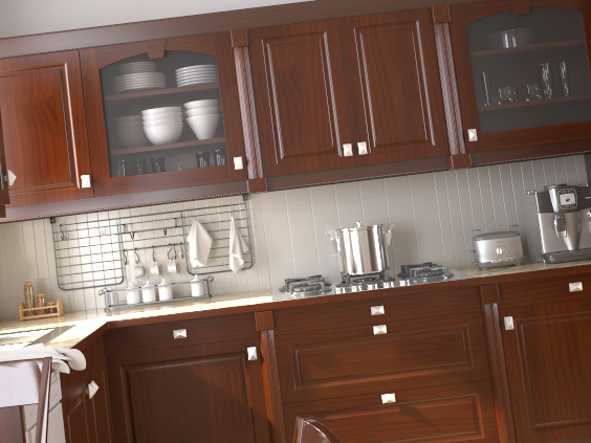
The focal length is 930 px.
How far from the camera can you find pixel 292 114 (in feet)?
12.7

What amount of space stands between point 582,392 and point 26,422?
226 centimetres

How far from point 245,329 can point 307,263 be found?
26.7 inches

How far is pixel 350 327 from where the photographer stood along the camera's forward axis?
12.3ft

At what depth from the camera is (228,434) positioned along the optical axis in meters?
3.75

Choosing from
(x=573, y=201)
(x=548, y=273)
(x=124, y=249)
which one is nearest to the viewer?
(x=548, y=273)

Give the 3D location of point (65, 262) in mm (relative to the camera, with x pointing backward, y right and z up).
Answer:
(-4299, -1070, -190)

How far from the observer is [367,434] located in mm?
3771

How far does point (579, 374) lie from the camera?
3.79m

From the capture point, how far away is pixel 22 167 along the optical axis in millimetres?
3827

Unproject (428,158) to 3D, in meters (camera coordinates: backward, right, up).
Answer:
(-3.90, 0.55, 0.26)

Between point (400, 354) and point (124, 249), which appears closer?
point (400, 354)

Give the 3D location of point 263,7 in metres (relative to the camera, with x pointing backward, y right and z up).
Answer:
(-3.87, -0.13, 0.91)

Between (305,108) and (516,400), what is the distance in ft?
4.74

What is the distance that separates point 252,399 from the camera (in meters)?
3.75

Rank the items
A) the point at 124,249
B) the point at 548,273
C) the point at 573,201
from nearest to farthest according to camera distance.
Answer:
the point at 548,273
the point at 573,201
the point at 124,249

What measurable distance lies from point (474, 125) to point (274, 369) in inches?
51.1

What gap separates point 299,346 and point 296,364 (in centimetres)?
8

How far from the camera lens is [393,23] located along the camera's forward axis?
12.7ft

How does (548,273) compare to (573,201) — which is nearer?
(548,273)

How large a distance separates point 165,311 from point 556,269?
1578 mm

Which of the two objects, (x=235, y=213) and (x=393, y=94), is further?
(x=235, y=213)

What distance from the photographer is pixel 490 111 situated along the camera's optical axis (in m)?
3.89
